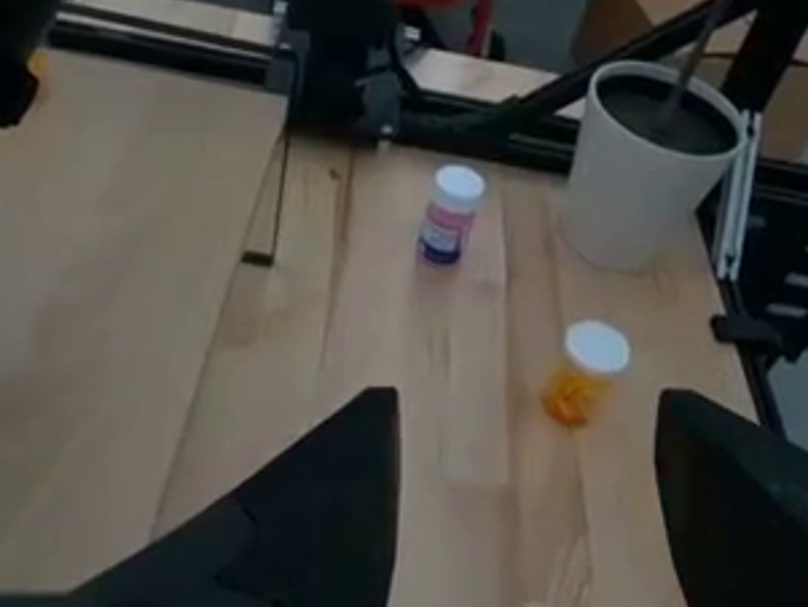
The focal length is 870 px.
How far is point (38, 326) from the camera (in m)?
0.40
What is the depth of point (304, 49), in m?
0.76
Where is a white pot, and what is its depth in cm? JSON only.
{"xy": [637, 181], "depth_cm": 67.9}
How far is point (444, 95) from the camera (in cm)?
85.4
